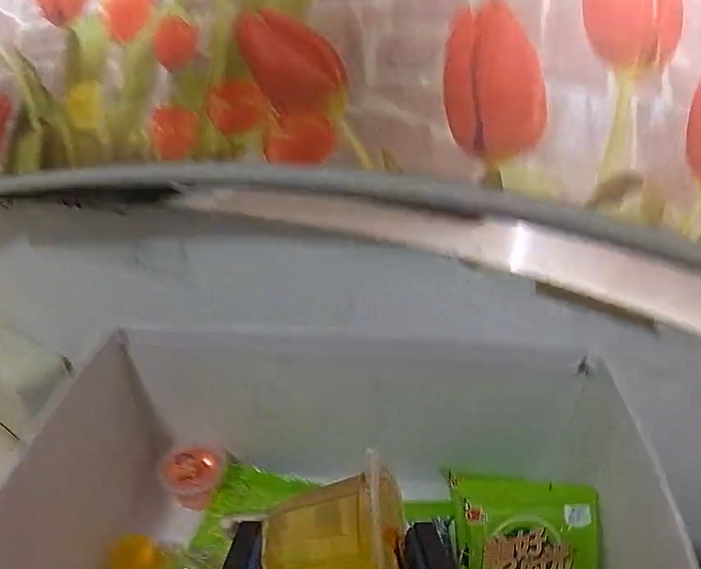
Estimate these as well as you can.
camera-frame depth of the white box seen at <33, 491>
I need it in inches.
roughly 7.1 inches
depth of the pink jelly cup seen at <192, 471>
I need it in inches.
roughly 11.2 inches
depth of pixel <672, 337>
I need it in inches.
roughly 11.2 inches
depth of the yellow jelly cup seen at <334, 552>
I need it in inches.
roughly 3.7 inches
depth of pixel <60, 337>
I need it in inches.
roughly 25.6 inches
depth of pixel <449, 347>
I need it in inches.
roughly 10.5 inches
